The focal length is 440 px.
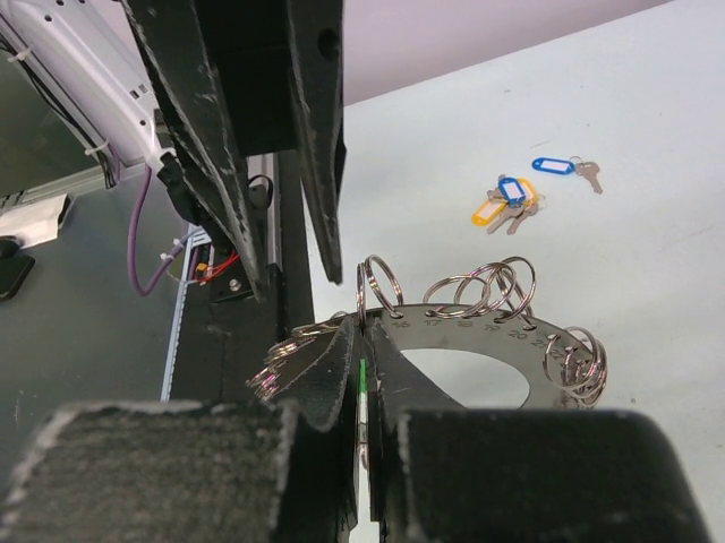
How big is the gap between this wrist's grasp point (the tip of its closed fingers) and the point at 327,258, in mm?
28

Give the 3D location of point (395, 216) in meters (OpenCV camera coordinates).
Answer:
(0.035, -0.070, 0.542)

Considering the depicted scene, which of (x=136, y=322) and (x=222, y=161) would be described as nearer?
(x=222, y=161)

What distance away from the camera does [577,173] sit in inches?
19.99

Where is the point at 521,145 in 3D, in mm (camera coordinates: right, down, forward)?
(197, -165, 564)

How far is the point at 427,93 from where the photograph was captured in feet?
2.311

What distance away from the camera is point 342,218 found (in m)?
0.566

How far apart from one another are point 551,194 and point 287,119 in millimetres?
388

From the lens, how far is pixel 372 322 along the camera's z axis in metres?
0.137

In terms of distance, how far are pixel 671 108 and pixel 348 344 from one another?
0.610 meters

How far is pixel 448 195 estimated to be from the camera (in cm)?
54.1

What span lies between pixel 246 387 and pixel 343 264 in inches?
6.83

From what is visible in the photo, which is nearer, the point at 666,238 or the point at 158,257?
the point at 666,238

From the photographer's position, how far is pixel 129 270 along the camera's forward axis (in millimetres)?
595

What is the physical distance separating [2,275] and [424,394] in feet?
2.652

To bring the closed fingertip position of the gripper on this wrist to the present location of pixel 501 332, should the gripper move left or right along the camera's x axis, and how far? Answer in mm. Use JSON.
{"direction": "right", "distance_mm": 61}

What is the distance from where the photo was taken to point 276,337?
46.7 cm

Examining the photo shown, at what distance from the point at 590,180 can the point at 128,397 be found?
56.1cm

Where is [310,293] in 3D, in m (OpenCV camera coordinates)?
(-0.064, 0.022, 0.501)

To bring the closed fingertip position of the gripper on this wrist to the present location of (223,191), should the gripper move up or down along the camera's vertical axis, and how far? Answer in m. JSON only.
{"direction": "up", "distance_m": 0.045}

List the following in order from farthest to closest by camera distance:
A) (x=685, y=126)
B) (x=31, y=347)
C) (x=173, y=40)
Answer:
(x=31, y=347) > (x=685, y=126) > (x=173, y=40)

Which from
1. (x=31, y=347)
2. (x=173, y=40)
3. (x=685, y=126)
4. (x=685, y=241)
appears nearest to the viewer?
(x=173, y=40)

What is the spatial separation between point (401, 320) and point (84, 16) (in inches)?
17.02

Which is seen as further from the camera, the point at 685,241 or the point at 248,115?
the point at 685,241

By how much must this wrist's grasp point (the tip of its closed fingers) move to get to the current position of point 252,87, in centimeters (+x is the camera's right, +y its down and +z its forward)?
(-4.6, -9.3, 3.0)

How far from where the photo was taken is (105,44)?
41.2 cm

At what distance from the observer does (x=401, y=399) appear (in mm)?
80
